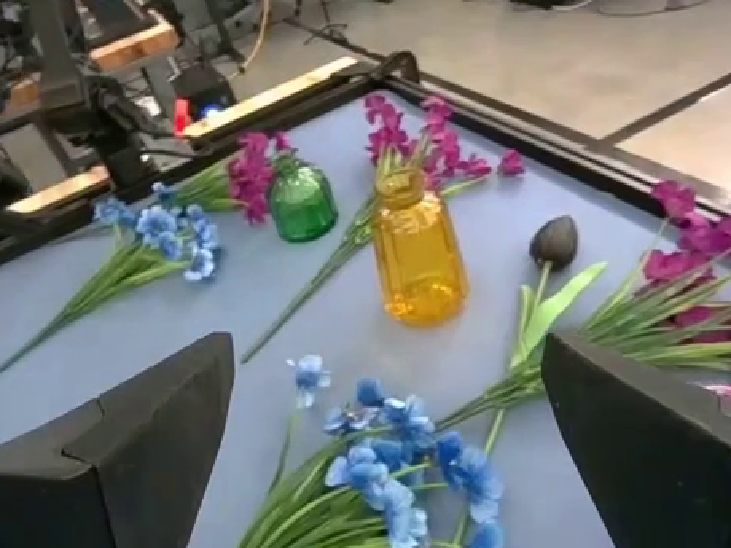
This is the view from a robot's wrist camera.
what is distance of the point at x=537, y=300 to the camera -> Roughly 14.7 inches.
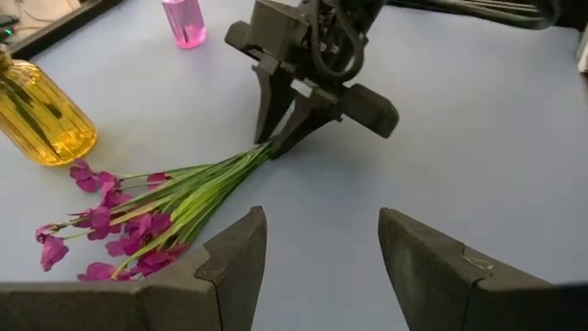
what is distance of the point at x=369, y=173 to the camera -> Roughly 11.5 inches.
